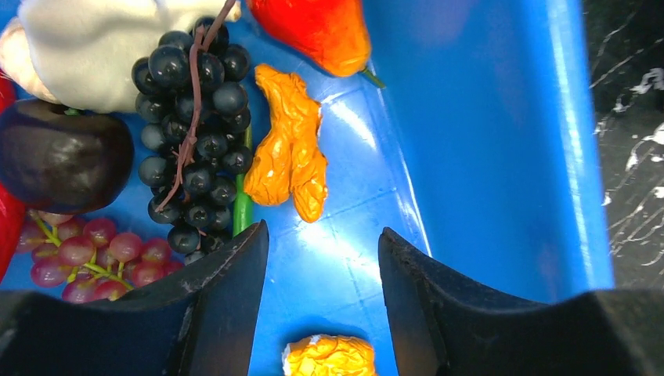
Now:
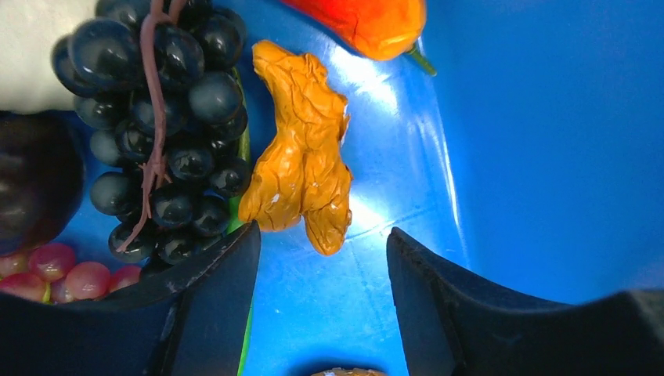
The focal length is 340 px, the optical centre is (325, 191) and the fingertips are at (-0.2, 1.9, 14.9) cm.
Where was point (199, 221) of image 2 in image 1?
[214, 192]
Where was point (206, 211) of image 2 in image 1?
[219, 184]
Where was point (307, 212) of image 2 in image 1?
[294, 187]
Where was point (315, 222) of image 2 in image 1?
[300, 194]
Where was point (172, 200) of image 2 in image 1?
[197, 171]
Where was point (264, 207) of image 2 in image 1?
[262, 180]
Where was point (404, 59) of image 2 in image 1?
[361, 77]
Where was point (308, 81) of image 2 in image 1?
[293, 90]
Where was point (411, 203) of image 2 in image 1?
[376, 186]
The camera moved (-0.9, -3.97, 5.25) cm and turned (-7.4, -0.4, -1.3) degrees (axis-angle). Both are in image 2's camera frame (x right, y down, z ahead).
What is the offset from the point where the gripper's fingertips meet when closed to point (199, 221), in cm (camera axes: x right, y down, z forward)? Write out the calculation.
Match in image 1: (214, 192)
Lens distortion: small
Without the rotation = (214, 192) rotated by (7.4, 0.4, 1.3) degrees = (216, 145)
Parallax in y = 145 - 221 = -76 px
Pixels from centre = 145 - 191 = -46 px
Depth = (focal length * move down - pixels from centre * move ahead) / parallax = (340 * (-3.97) - (-46) * 5.25) / (-76) = (-1349.8 - (-241.5)) / (-76) = -1108.3 / (-76) = 14.6 cm
Right of the camera = (x - centre x) * depth / focal length = (199 - 325) * 14.6 / 340 = -5.4 cm
Down from the camera = (y - centre y) * depth / focal length = (221 - 191) * 14.6 / 340 = 1.3 cm
Offset = (right, down, depth) - fingertips = (-5.4, 1.3, 14.6) - (-0.2, 1.9, 14.9) = (-5.2, -0.6, -0.3) cm
Would closing now pinch that exact spot? no
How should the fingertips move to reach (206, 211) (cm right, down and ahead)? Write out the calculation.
Match in image 1: (219, 184)
Lens distortion: small
Without the rotation = (219, 184) rotated by (7.4, 0.4, 1.3) degrees = (221, 137)
Parallax in y = 137 - 211 = -74 px
Pixels from centre = 137 - 191 = -54 px
Depth = (focal length * move down - pixels from centre * move ahead) / parallax = (340 * (-3.97) - (-54) * 5.25) / (-74) = (-1349.8 - (-283.5)) / (-74) = -1066.3 / (-74) = 14.4 cm
Right of the camera = (x - centre x) * depth / focal length = (206 - 325) * 14.4 / 340 = -5.0 cm
Down from the camera = (y - centre y) * depth / focal length = (211 - 191) * 14.4 / 340 = 0.8 cm
Offset = (right, down, depth) - fingertips = (-5.0, 0.8, 14.4) - (-0.2, 1.9, 14.9) = (-4.8, -1.1, -0.5) cm
Would closing now pinch that exact spot? maybe
